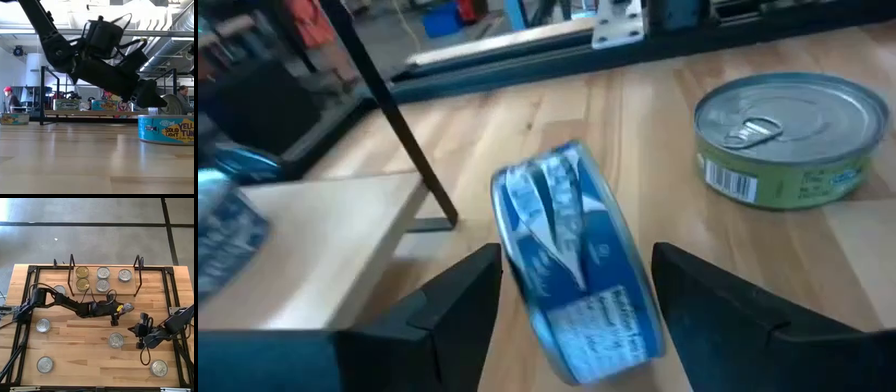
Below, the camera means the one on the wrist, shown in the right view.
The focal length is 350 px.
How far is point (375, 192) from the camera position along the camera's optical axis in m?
0.204

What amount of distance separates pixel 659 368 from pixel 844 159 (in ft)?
0.405

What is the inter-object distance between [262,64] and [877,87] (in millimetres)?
3655

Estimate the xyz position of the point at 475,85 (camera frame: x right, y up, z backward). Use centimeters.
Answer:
(-8.4, 12.8, -39.7)

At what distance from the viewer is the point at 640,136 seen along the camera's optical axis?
0.839 ft

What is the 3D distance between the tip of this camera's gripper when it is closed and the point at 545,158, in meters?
0.034

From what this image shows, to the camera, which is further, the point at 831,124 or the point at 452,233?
the point at 452,233

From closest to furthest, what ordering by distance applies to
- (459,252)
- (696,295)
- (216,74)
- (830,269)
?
(696,295), (830,269), (459,252), (216,74)

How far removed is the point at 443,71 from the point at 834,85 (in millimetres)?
399

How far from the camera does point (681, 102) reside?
275 millimetres

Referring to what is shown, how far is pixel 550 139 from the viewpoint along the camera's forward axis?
284 millimetres

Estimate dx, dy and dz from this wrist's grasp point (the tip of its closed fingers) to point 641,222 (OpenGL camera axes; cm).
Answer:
(4.1, 0.6, -8.6)

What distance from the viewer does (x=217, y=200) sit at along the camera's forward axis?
178mm

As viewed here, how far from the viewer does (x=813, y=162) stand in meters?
0.158

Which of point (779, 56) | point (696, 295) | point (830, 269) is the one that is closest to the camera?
point (696, 295)

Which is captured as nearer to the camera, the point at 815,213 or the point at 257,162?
the point at 815,213

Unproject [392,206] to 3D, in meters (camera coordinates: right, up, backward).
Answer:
(-0.085, -0.004, -0.190)

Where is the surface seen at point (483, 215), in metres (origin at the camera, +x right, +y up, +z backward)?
(-0.043, -0.011, -0.235)

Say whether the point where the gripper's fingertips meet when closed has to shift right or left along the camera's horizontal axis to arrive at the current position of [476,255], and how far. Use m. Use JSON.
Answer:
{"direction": "left", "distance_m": 0.029}

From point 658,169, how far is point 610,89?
12.6 cm

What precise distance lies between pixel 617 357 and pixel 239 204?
21.1 cm

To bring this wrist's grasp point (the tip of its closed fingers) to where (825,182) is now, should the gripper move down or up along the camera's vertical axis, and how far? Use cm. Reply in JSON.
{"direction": "up", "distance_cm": 2.7}

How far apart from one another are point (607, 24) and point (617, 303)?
0.355 meters

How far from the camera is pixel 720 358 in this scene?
0.072 m

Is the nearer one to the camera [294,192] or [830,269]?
[830,269]

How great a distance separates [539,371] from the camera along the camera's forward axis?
0.492 ft

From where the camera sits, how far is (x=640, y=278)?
0.310 feet
